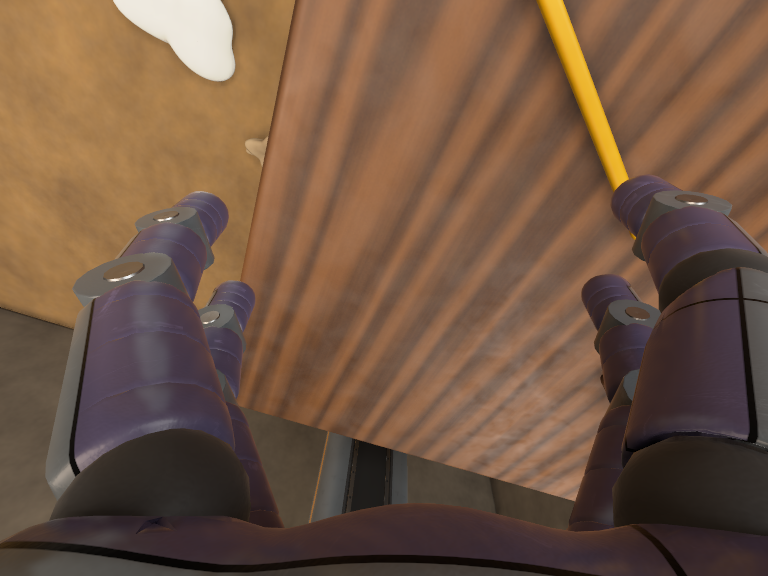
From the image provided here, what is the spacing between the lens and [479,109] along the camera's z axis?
29.5cm

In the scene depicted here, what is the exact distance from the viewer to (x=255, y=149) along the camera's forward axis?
1.043 m

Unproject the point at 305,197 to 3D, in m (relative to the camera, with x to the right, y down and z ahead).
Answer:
(-0.080, -0.093, 0.348)

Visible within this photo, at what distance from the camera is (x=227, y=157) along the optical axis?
109.8cm

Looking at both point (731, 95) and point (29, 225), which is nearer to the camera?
point (731, 95)

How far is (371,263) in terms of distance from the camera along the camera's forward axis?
0.388 meters

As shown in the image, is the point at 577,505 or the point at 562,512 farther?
the point at 562,512

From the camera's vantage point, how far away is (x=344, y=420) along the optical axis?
558 millimetres

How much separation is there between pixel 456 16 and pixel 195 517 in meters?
0.332

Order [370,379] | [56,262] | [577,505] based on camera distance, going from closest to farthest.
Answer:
[577,505], [370,379], [56,262]

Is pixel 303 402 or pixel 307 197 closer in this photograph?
pixel 307 197

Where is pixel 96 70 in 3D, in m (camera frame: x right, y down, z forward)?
(-0.828, -0.627, 0.980)

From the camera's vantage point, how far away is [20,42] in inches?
37.45

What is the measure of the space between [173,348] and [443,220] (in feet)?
1.050

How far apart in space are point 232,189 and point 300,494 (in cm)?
121.9

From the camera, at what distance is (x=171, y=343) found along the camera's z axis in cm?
6.2

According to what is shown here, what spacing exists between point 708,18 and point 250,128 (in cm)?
106.5

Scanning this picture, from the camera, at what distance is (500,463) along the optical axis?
604mm

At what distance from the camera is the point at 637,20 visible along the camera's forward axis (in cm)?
25.6

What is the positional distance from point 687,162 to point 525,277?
0.173m

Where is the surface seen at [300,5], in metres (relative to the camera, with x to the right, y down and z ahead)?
(-0.065, -0.219, 0.263)

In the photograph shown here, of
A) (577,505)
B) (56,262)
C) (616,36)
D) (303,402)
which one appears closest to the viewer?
(577,505)

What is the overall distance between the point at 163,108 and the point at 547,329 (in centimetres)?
121.3
